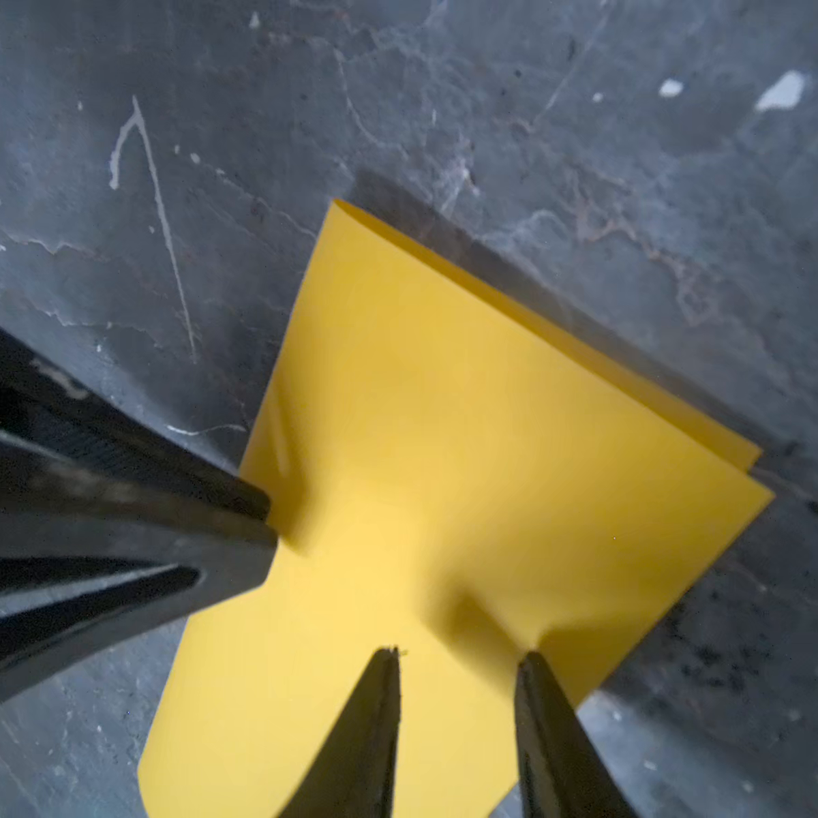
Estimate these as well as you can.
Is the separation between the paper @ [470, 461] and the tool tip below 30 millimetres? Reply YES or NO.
NO.
